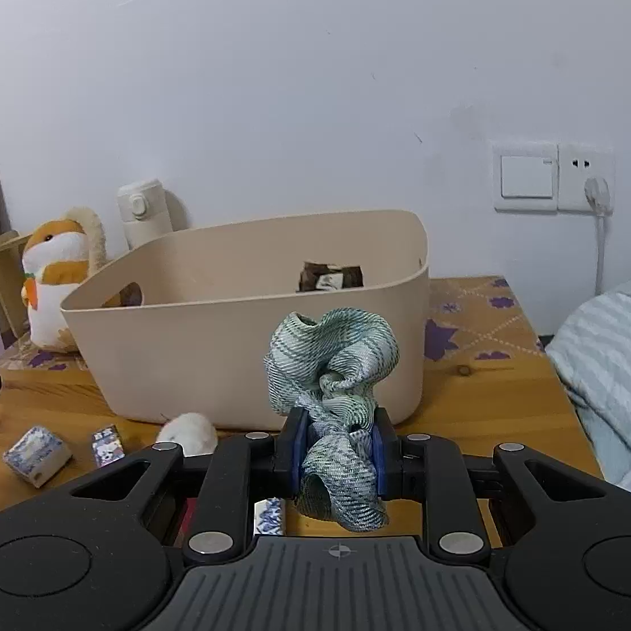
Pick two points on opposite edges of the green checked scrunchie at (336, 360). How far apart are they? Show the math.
Physical size: about 6.4 cm
Opposite edges: (320, 520), (335, 309)
Size in the image = sqrt((335 - 320)^2 + (520 - 309)^2) = 212 px
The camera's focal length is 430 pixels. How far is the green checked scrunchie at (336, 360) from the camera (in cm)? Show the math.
Distance from the camera = focal length * physical size / size in the image = 430 * 6.4 / 212 = 13.0 cm
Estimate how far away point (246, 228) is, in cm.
43.7
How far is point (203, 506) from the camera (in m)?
0.066
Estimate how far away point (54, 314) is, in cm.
41.5
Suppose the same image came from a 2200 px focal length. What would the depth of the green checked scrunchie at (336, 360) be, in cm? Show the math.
Distance from the camera = focal length * physical size / size in the image = 2200 * 6.4 / 212 = 66.4 cm
